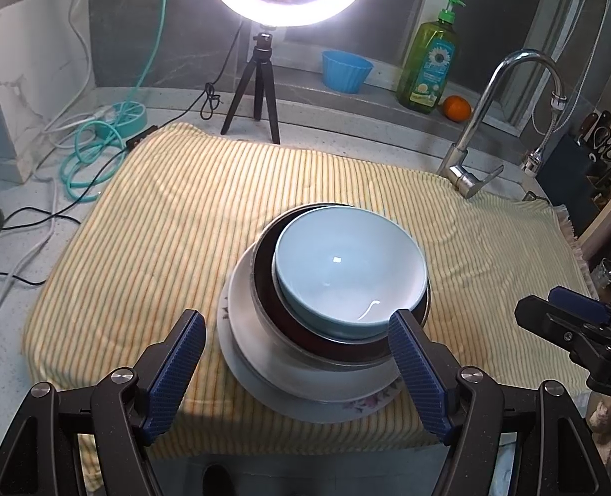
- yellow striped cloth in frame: yes
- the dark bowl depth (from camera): 18 centimetres
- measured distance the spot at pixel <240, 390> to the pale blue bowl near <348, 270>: 15 centimetres
